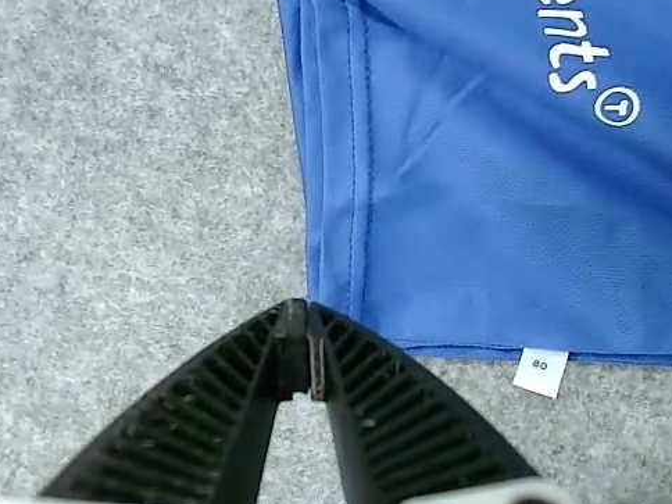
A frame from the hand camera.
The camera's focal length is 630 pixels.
So is the small white label at <539, 370> further from the camera than 10 cm, would you say?
[a] Yes
[b] No
a
Assess if the spot at <102, 328> is at a larger distance from the camera than the blue shirt at <526, 165>.
[a] No
[b] Yes
b
Ranking the spot at <17, 292> and the spot at <343, 86> by distance from the camera, which comes out farther?
[a] the spot at <17, 292>
[b] the spot at <343, 86>
a
